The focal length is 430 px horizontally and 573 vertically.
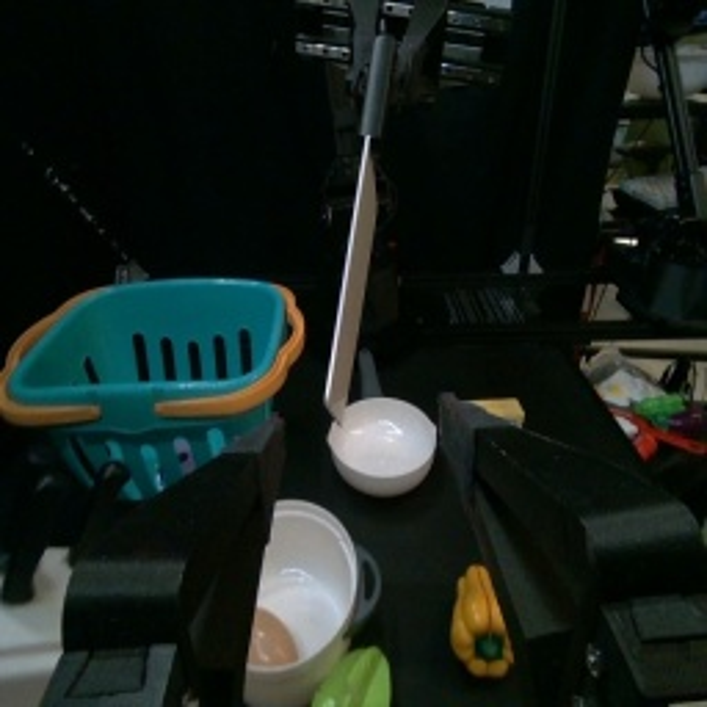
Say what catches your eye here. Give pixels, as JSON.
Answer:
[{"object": "white cup", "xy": [294, 581]}, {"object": "cleaver", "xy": [354, 236]}]

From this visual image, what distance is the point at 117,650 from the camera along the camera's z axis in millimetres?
69

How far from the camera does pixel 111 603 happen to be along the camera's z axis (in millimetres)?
69

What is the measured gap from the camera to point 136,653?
6.8 cm

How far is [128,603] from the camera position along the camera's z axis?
6.9cm

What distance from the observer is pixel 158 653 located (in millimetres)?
68

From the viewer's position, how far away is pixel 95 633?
68 millimetres

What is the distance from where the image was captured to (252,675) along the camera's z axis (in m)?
0.287
